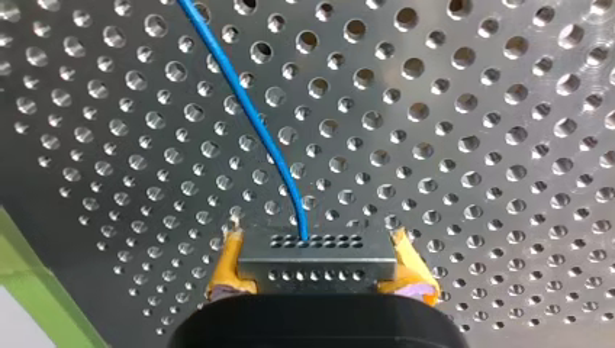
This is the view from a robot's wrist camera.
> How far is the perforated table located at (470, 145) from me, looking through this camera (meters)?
Relative to the camera, the perforated table located at (470, 145) sits at a depth of 0.202 m.
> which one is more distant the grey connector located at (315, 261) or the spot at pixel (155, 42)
Of the grey connector located at (315, 261) and the spot at pixel (155, 42), the one with the larger depth is the spot at pixel (155, 42).
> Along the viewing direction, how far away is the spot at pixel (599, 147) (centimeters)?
The spot at pixel (599, 147) appears at a camera distance of 19.4 cm.
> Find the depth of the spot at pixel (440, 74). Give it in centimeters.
From the lens, the spot at pixel (440, 74) is about 18.2 cm away.
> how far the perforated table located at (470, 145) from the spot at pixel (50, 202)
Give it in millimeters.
The distance of the perforated table located at (470, 145) from the spot at pixel (50, 202) is about 225 mm.
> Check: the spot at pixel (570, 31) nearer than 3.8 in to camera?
No.
